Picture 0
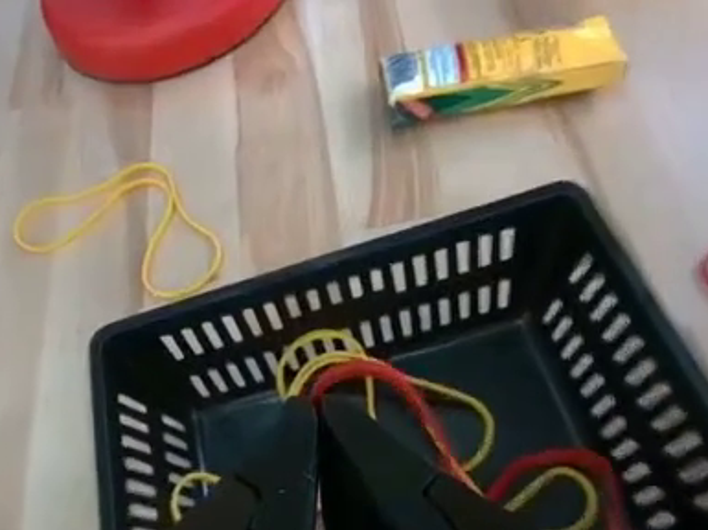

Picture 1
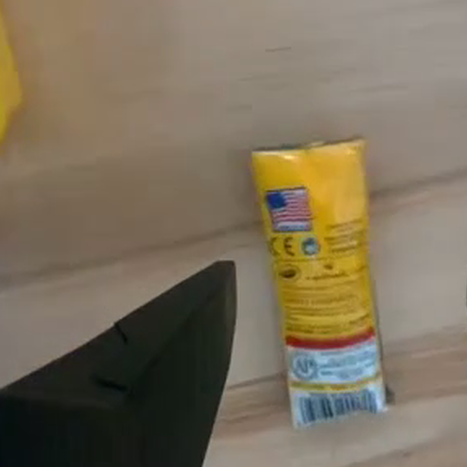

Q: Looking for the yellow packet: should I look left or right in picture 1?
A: right
